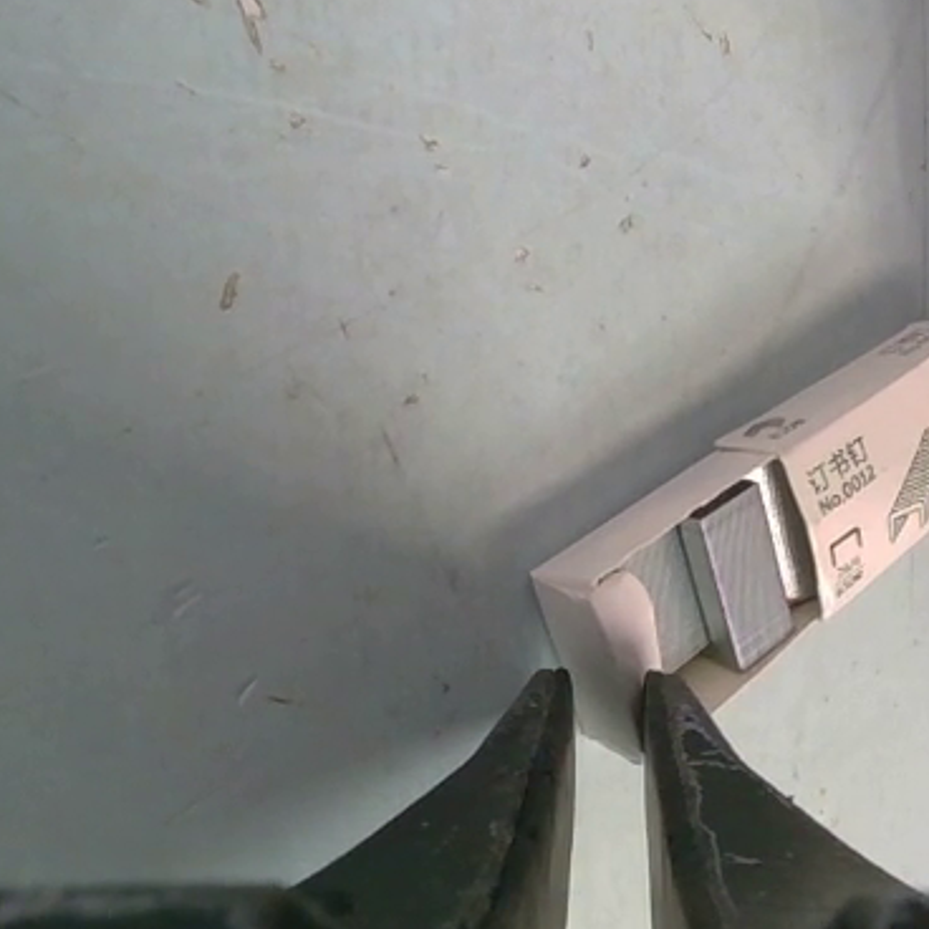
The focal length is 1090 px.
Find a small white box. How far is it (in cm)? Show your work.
Pixel: (882, 445)
Endpoints: (722, 440), (841, 607)
Size in pixels = sqrt((841 - 722)**2 + (607 - 440)**2) = 205 px
Actual size ~ 3.2 cm
Distance from the camera = focal length * actual size / size in pixels = 1090 * 3.2 / 205 = 17.0 cm
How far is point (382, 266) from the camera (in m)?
0.128
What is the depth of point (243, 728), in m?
0.125
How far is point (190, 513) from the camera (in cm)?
11.7
